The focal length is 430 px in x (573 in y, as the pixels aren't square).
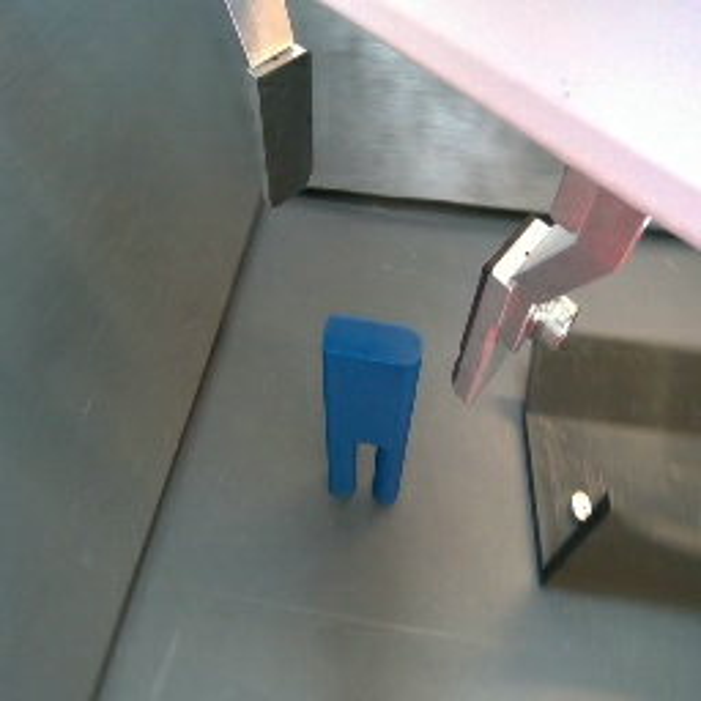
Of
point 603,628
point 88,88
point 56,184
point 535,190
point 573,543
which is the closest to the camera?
point 573,543

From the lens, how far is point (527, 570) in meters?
0.225

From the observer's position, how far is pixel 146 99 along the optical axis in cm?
29.2

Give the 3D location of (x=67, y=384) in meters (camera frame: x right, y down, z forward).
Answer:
(-0.138, 0.012, 0.213)

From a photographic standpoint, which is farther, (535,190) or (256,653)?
(535,190)

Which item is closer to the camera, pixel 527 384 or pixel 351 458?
pixel 351 458

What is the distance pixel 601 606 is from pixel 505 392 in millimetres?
102

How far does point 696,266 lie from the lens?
333 mm

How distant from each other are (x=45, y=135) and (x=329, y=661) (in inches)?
10.15

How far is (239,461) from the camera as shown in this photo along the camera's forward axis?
0.256m

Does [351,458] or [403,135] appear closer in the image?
[351,458]

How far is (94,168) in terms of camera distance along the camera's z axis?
251 mm

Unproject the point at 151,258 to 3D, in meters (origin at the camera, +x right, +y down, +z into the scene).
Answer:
(-0.119, -0.044, 0.267)

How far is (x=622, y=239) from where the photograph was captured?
3.29 inches

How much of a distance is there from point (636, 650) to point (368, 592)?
0.132m

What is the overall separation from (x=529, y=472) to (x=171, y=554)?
0.669 ft

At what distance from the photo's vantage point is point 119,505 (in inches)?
8.61

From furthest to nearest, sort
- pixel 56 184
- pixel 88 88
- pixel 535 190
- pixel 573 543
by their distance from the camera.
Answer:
pixel 535 190 > pixel 88 88 > pixel 56 184 > pixel 573 543

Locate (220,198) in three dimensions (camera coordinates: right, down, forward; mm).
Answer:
(-93, -88, 325)

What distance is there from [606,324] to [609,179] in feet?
0.923

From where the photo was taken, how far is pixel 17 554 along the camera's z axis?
18.3cm

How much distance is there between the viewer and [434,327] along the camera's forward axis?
305mm

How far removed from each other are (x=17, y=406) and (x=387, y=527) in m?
0.187
